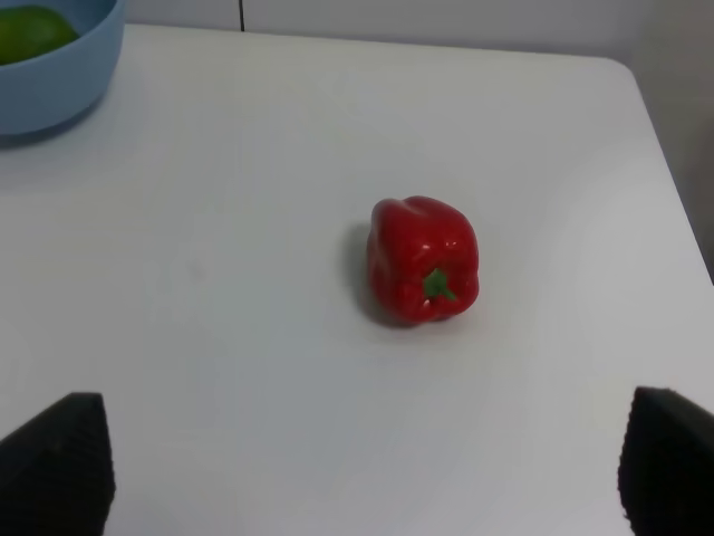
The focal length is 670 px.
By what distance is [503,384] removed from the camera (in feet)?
1.407

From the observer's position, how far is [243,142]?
1.828 ft

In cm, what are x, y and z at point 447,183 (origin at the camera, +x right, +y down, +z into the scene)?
(7.5, -7.1, 54.0)

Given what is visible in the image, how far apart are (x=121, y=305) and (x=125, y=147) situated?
0.156 metres

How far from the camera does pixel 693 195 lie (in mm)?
845

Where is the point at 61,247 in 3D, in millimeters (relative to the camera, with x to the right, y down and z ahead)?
(-206, -18, 479)

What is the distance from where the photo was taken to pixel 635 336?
456 millimetres

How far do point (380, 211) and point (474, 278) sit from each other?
0.077 metres

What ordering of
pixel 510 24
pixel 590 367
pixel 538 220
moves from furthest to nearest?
pixel 510 24 → pixel 538 220 → pixel 590 367

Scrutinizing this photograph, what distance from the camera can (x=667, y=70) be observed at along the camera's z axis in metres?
0.695

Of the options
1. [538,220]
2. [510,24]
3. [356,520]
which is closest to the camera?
[356,520]

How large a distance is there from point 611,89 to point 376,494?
442mm

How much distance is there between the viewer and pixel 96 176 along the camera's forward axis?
0.523 m

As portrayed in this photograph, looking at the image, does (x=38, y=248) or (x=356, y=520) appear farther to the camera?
(x=38, y=248)

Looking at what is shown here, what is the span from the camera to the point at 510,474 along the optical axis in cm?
39.2

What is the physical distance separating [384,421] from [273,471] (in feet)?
0.236

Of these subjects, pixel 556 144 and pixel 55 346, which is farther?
pixel 556 144

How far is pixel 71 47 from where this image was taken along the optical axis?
0.466 meters

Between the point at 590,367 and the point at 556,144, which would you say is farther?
the point at 556,144

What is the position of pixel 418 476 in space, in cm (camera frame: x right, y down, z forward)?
(3.7, 11.7, 38.9)

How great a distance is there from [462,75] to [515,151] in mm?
107

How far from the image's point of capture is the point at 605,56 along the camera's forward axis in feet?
2.160

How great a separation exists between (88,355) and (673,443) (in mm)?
391
